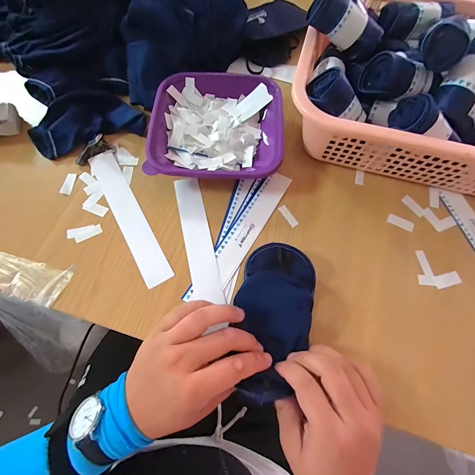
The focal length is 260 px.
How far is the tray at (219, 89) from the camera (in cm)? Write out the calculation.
Edges: (148, 125), (283, 125)
True size ≈ 19.9 cm
Size in the image = 283 − 148 = 135 px
Depth = focal length × true size ÷ size in the image = 260 × 19.9 ÷ 135 = 38.3 cm
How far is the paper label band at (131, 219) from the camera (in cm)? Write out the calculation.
Edges: (97, 155), (162, 282)
True size ≈ 19.4 cm
Size in the image = √((162 − 97)² + (282 − 155)²) = 143 px
Depth = focal length × true size ÷ size in the image = 260 × 19.4 ÷ 143 = 35.3 cm
